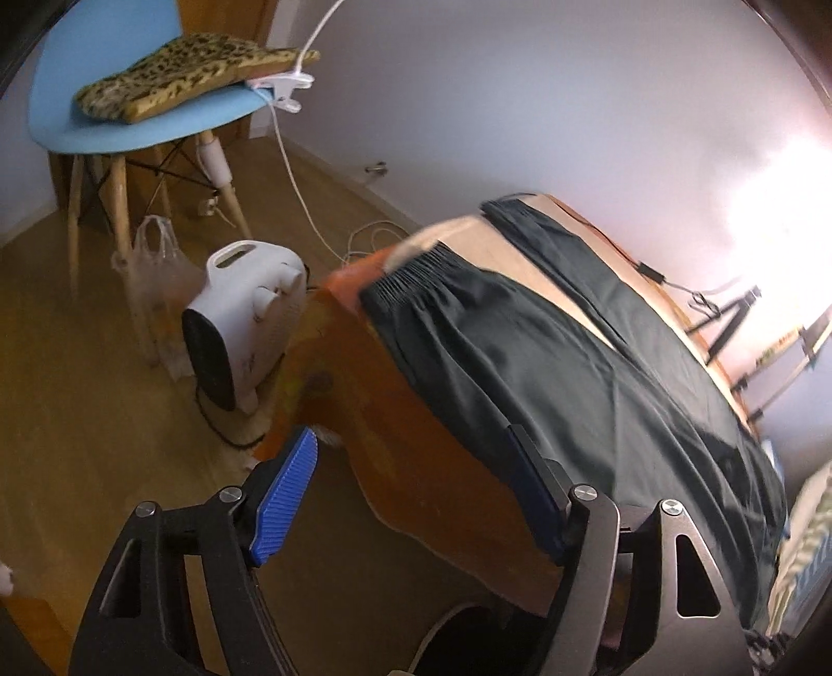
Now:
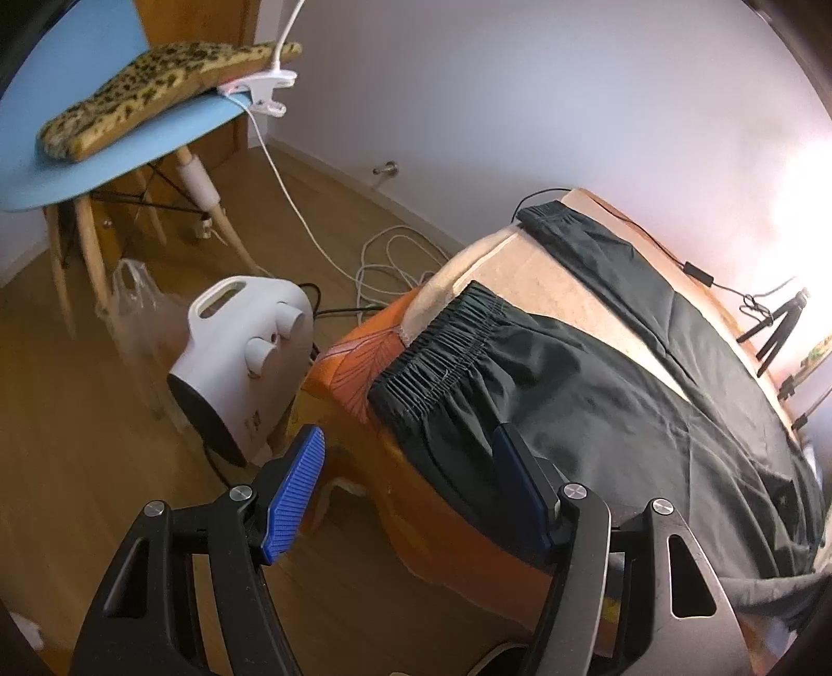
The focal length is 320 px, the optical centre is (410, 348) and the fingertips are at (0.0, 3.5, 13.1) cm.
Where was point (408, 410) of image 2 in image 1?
[385, 303]
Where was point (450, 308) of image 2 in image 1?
[420, 255]
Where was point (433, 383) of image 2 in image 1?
[403, 291]
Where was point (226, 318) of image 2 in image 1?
[239, 269]
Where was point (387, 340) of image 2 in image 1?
[374, 270]
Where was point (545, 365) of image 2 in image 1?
[484, 295]
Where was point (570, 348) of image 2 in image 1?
[506, 288]
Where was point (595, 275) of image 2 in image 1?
[538, 253]
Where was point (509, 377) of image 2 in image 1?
[456, 298]
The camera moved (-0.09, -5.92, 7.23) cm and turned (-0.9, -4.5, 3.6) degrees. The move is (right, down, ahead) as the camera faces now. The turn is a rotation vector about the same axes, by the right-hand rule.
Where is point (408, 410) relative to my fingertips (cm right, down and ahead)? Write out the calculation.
Match in image 1: (385, 303)
Lens distortion: small
Without the rotation = (385, 303) rotated by (0.9, 4.5, -3.6) degrees = (407, 299)
Parallax in y = 299 - 410 = -111 px
Pixels from centre = 299 - 348 = -49 px
Depth = (focal length * move down - pixels from centre * move ahead) / parallax = (320 * (-5.92) - (-49) * 7.23) / (-111) = (-1894.4 - (-354.27)) / (-111) = -1540.13 / (-111) = 13.9 cm
Right of the camera = (x - centre x) * depth / focal length = (408 - 410) * 13.9 / 320 = -0.1 cm
Down from the camera = (y - centre y) * depth / focal length = (410 - 348) * 13.9 / 320 = 2.7 cm
Offset = (right, down, depth) - fingertips = (-0.1, 2.7, 13.9) - (0.0, 3.5, 13.1) = (-0.1, -0.8, 0.8) cm
Between the fingers? maybe
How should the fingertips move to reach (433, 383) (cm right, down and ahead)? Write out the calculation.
Match in image 1: (403, 291)
Lens distortion: small
Without the rotation = (403, 291) rotated by (0.9, 4.5, -3.6) degrees = (424, 286)
Parallax in y = 286 - 383 = -97 px
Pixels from centre = 286 - 348 = -62 px
Depth = (focal length * move down - pixels from centre * move ahead) / parallax = (320 * (-5.92) - (-62) * 7.23) / (-97) = (-1894.4 - (-448.26)) / (-97) = -1446.14 / (-97) = 14.9 cm
Right of the camera = (x - centre x) * depth / focal length = (433 - 410) * 14.9 / 320 = 1.1 cm
Down from the camera = (y - centre y) * depth / focal length = (383 - 348) * 14.9 / 320 = 1.6 cm
Offset = (right, down, depth) - fingertips = (1.1, 1.6, 14.9) - (0.0, 3.5, 13.1) = (1.1, -1.9, 1.8) cm
Between the fingers? no
